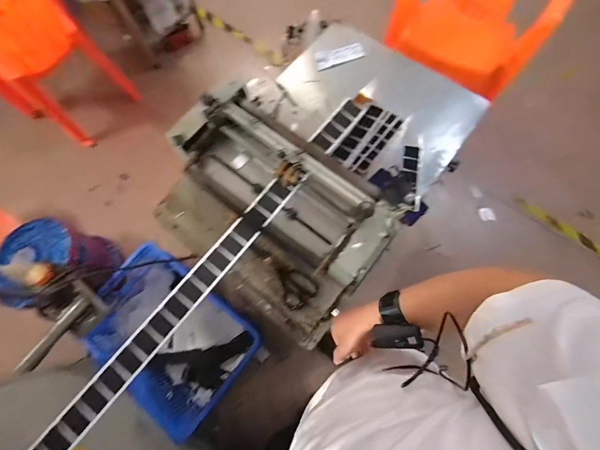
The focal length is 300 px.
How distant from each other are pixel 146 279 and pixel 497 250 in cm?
159.2

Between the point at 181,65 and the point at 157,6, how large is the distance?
0.982 ft

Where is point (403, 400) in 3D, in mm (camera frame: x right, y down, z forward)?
(112, 191, 330)

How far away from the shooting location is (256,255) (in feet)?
2.340

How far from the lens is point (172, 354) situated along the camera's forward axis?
1.235m

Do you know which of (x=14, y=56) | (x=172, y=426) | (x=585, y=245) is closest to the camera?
(x=172, y=426)

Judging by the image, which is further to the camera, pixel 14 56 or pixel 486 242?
pixel 486 242

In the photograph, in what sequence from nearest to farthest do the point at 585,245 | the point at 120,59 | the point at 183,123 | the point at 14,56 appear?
the point at 183,123, the point at 14,56, the point at 585,245, the point at 120,59

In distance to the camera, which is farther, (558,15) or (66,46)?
(66,46)

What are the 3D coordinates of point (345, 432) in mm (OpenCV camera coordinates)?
(48, 222, 325)

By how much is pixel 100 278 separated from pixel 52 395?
59.8 cm

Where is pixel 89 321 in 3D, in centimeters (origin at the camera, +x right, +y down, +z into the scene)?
(-61.4, 28.1, 87.6)

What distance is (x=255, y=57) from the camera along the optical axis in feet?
5.847

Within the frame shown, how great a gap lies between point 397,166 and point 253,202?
416 mm

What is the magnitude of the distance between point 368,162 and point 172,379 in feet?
3.680

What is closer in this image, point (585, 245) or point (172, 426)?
point (172, 426)

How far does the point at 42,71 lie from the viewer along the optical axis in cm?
123.6

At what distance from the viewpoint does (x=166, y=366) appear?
1225 mm

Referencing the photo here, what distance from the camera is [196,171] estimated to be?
2.205 ft

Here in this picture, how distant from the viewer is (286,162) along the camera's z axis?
646 millimetres

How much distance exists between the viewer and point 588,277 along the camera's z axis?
1266mm

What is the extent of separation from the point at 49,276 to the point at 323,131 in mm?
923

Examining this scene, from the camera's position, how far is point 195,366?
1246mm
